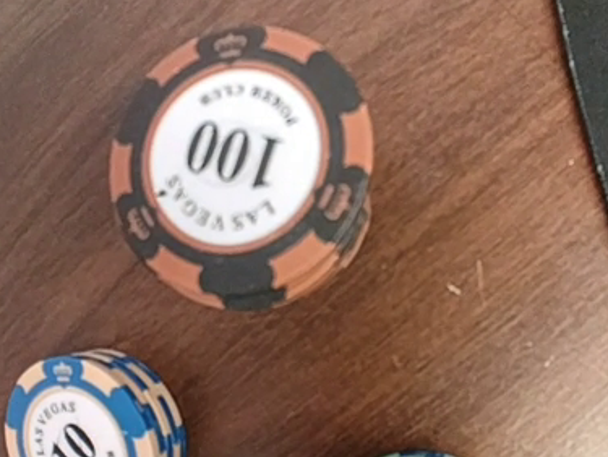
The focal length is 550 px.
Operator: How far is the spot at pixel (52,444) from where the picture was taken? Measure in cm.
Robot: 10.4cm
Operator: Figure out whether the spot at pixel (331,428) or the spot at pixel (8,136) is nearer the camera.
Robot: The spot at pixel (331,428)
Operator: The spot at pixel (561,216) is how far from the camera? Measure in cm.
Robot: 10.4cm
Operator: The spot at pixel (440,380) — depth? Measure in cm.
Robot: 10.6cm
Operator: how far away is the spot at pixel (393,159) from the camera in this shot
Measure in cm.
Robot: 11.3cm
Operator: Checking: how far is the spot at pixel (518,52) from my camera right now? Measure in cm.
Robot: 11.0cm
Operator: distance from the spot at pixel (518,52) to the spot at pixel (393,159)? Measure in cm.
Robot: 3.7cm
